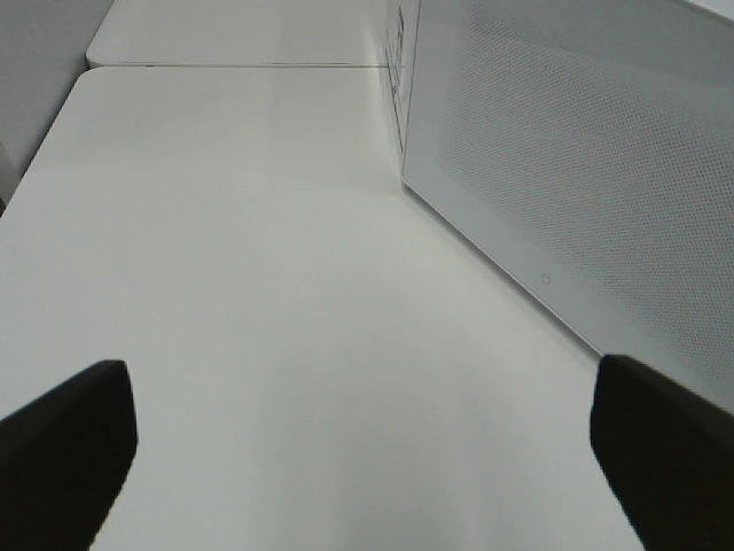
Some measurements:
Operator: Give me the range from the camera to the surface at column 447, row 186. Don't use digits.
Robot: Forty-three centimetres.
Operator: Need depth of the surface at column 72, row 189 from the camera. Don't use digits.
Robot: Forty-nine centimetres.
Operator: What's the depth of the surface at column 506, row 203 in this frame? Don't use digits.
Robot: Thirty-eight centimetres.
Operator: What's the distance to the surface at column 288, row 90 from the camera position? Don't use digits.
Robot: Fifty-nine centimetres.
Operator: Tell me the distance between the camera and the surface at column 173, row 309. Don't use digits.
Robot: Forty centimetres.
